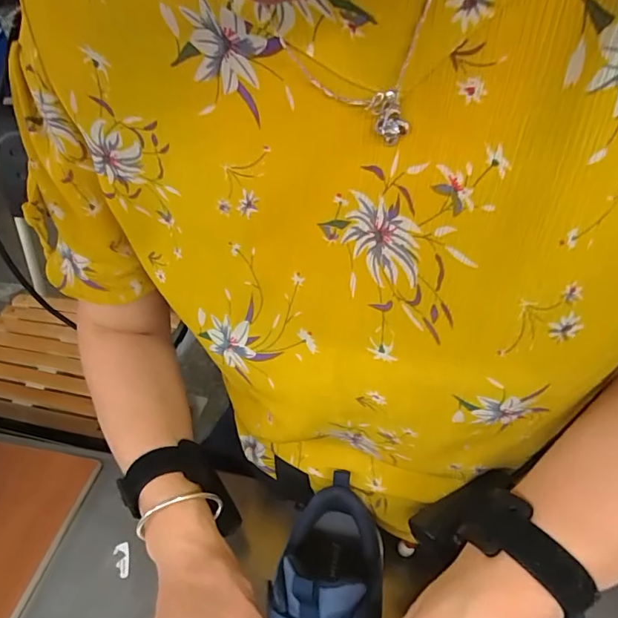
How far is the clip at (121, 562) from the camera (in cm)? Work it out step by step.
Opposite edges: (122, 542), (122, 579)
Real size ≈ 3.2 cm
Apparent size = 579 − 542 = 37 px
Focal length ≈ 450 px
Depth = focal length × real size / apparent size = 450 × 3.2 / 37 = 38.9 cm
